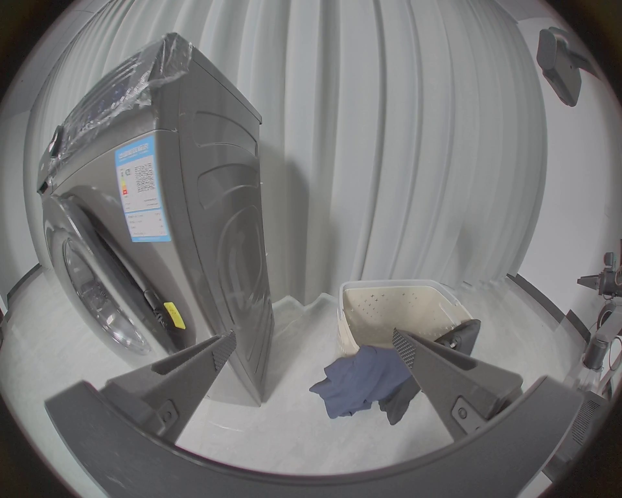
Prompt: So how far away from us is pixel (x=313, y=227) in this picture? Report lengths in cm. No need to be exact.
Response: 70cm, roughly.

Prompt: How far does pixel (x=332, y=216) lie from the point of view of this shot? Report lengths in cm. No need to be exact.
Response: Roughly 77cm.

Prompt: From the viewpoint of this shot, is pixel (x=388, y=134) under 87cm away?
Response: Yes

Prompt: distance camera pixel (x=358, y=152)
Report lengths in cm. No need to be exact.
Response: Estimated at 60cm.

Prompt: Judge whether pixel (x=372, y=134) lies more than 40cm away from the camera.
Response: Yes

